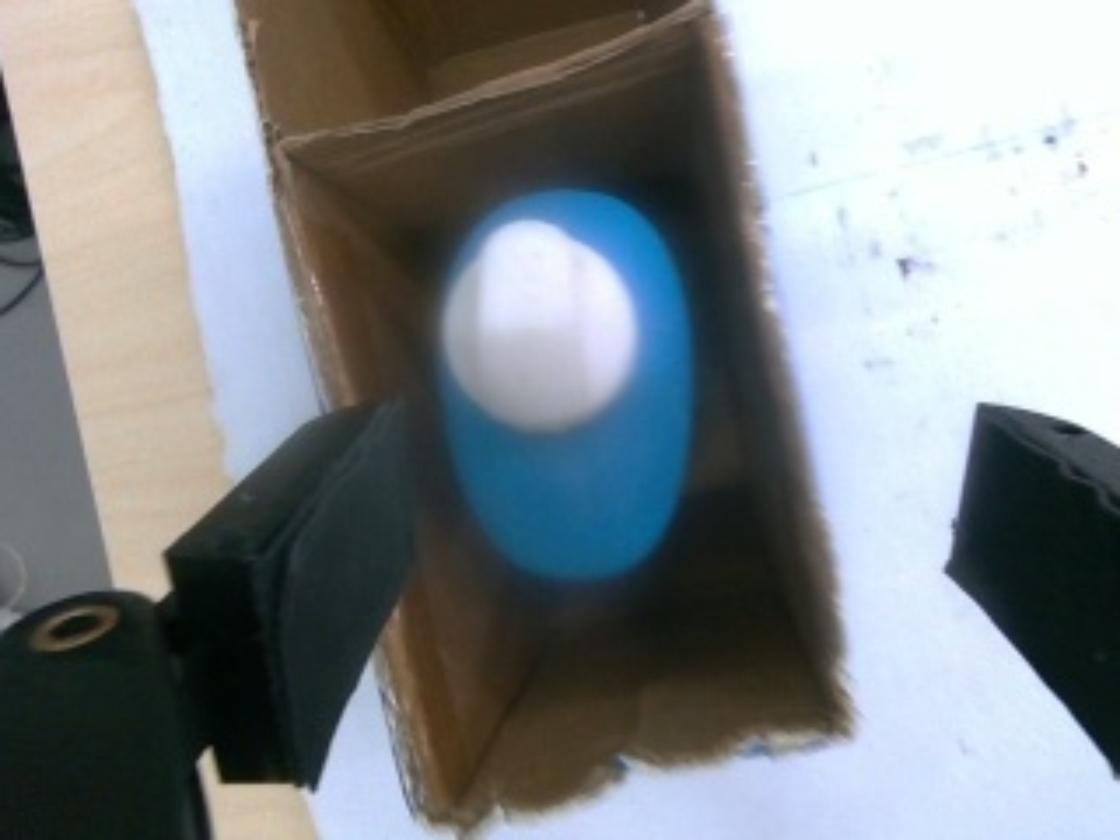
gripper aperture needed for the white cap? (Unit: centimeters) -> approx. 3.2 centimeters
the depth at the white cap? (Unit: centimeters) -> approx. 12.1 centimeters
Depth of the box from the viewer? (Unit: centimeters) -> approx. 16.1 centimeters
